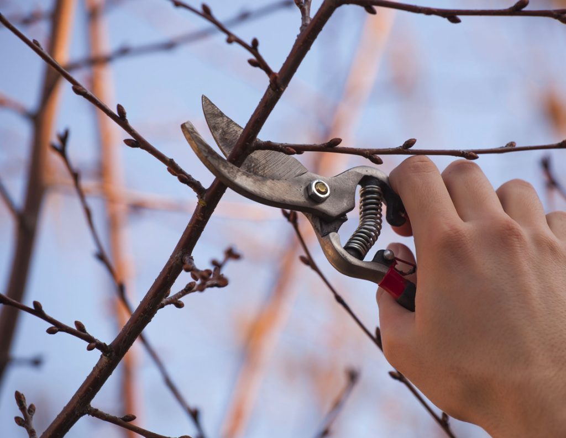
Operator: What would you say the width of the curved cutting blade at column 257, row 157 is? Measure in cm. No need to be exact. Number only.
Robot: 2
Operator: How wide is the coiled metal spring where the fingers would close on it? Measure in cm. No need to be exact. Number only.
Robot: 1
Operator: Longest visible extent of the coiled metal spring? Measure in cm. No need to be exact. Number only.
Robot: 4
